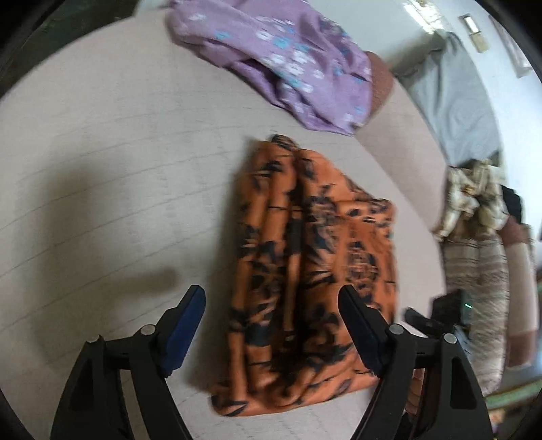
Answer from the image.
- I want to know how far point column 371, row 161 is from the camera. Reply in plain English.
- The estimated depth of point column 371, row 161 from the camera is 435 mm.
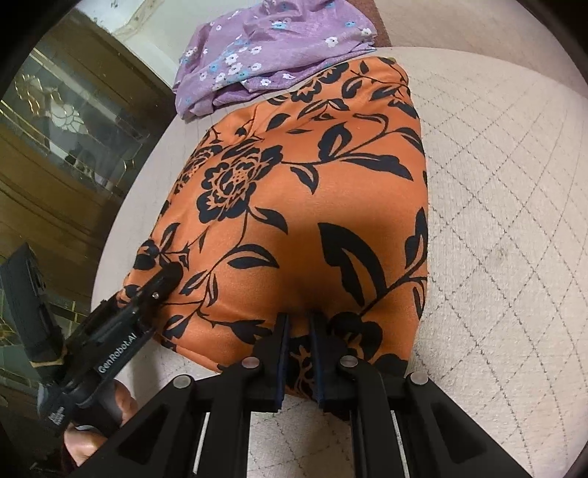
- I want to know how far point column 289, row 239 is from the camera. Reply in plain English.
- The estimated depth of point column 289, row 239 from the camera is 118 mm.
